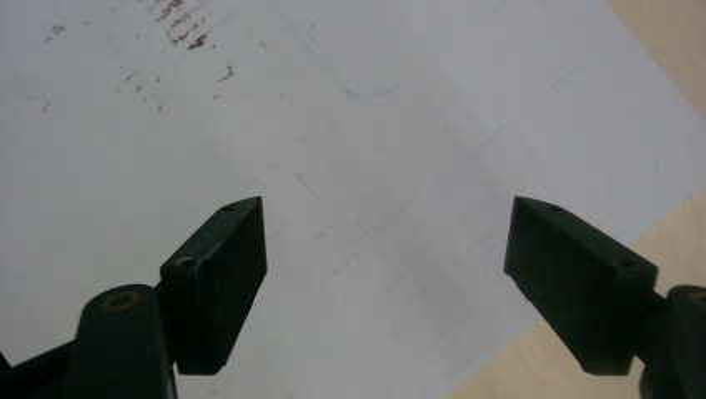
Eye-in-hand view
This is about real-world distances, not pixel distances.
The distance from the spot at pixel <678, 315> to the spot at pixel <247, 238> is 0.087 meters.
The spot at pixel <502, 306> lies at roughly 0.256 meters from the camera.
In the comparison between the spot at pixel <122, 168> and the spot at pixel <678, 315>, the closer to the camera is the spot at pixel <678, 315>.
